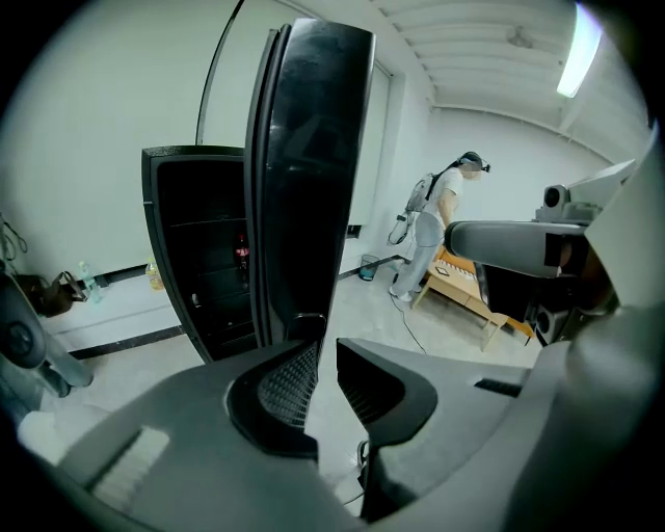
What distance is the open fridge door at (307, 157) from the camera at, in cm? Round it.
I'd estimate 8 centimeters.
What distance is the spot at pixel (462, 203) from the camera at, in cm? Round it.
I'd estimate 178 centimeters.
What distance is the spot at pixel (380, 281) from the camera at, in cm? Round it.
I'd estimate 190 centimeters.
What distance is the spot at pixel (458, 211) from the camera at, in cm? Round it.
I'd estimate 185 centimeters.
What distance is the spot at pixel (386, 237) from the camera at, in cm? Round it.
I'd estimate 208 centimeters.
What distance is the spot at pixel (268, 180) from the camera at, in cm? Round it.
I'd estimate 8 centimeters.
